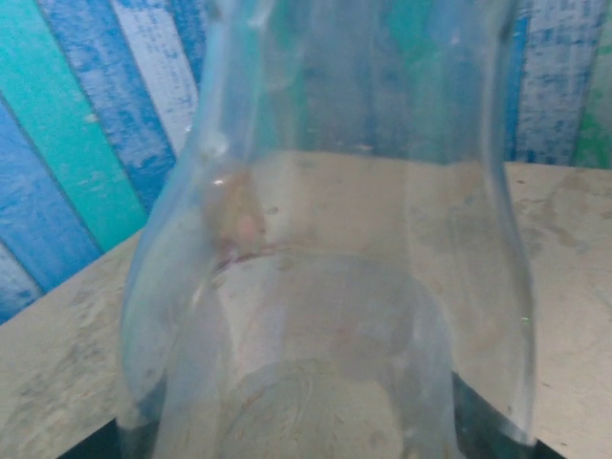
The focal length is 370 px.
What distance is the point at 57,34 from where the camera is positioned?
0.486 m

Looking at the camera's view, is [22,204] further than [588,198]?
Yes

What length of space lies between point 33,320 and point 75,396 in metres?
0.168

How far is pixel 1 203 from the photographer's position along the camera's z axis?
1.535ft

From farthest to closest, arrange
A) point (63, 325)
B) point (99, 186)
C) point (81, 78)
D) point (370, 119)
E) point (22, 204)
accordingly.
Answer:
point (370, 119)
point (99, 186)
point (81, 78)
point (22, 204)
point (63, 325)

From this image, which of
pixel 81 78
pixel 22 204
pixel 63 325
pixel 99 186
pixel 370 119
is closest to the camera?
pixel 63 325

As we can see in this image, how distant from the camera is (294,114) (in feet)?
1.984

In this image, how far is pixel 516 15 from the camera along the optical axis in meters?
0.505

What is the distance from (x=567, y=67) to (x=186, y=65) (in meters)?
0.587

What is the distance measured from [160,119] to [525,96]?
1.900ft

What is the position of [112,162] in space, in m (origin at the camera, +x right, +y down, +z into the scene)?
(-0.301, -0.105, 0.571)

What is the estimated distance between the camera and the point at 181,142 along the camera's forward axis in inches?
26.02

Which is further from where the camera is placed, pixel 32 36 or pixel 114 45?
pixel 114 45

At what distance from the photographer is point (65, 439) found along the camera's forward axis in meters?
0.323

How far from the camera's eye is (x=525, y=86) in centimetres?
54.7

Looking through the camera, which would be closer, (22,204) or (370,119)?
(22,204)

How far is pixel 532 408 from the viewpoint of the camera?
27.2 centimetres

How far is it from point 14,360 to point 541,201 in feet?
2.145

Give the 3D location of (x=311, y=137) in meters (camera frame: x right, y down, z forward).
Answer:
(0.006, -0.150, 0.605)

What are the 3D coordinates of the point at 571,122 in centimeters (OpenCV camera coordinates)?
(38.7, -15.7, 54.2)

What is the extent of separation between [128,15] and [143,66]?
2.78 inches

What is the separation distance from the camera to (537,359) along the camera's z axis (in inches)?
11.87

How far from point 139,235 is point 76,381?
26.9 centimetres
